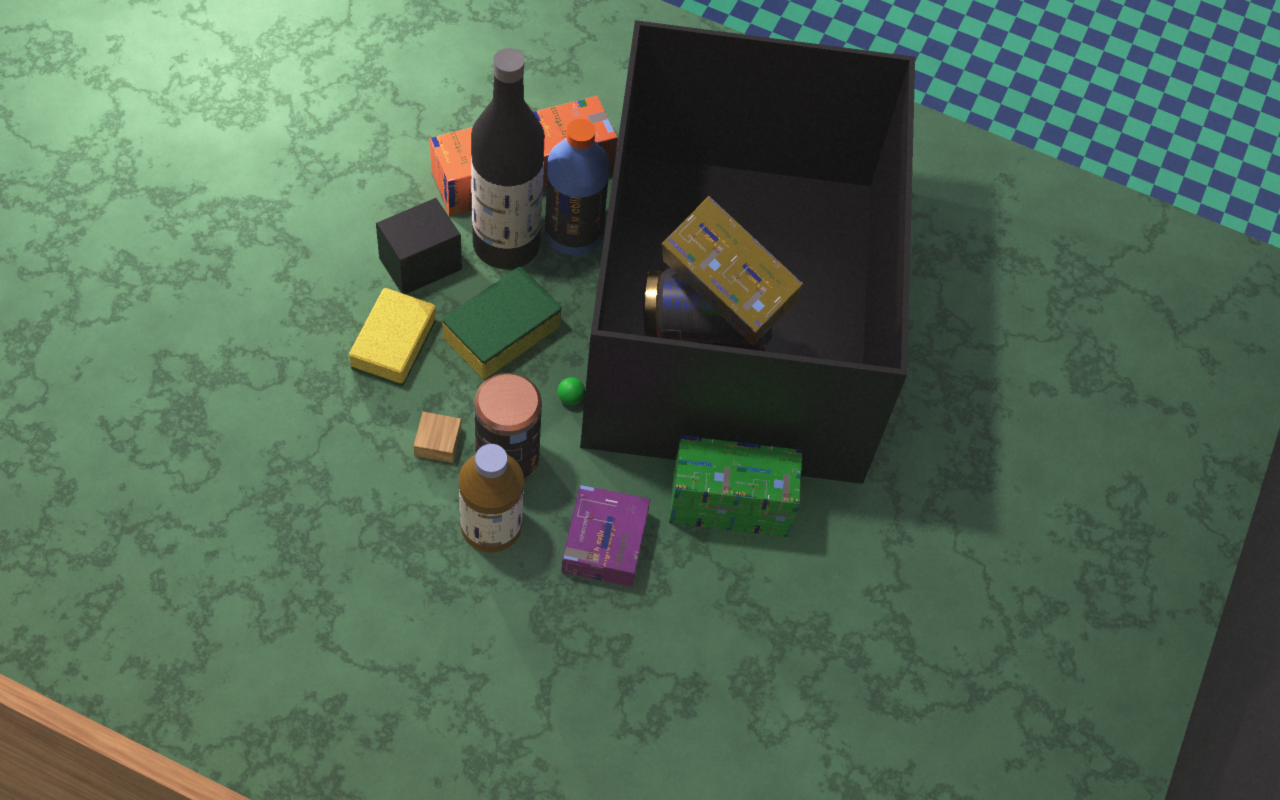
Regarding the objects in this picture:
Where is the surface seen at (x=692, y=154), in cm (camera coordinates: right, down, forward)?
(6.1, -28.5, 197.0)

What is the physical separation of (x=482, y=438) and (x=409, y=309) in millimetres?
209

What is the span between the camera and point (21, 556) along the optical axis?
5.490 ft

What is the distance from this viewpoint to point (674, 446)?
1.759 metres

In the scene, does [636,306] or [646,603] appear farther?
[636,306]

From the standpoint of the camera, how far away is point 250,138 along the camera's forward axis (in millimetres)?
1957

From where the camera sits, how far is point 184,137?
1950mm

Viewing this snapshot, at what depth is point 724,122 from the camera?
1.916 m

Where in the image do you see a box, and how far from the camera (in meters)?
[736, 486], 1.686 meters

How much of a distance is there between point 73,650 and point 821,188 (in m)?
0.964

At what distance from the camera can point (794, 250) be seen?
76.00 inches

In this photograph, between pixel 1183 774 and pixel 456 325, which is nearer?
pixel 1183 774

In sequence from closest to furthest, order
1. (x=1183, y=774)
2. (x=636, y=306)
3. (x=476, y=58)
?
(x=1183, y=774)
(x=636, y=306)
(x=476, y=58)

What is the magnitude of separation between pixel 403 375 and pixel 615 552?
0.996 feet

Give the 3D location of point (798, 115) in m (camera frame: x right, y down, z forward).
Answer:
(0.177, -0.317, 1.893)

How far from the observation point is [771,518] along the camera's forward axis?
1714 mm

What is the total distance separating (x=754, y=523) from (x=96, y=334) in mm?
726

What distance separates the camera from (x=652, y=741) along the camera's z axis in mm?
1625
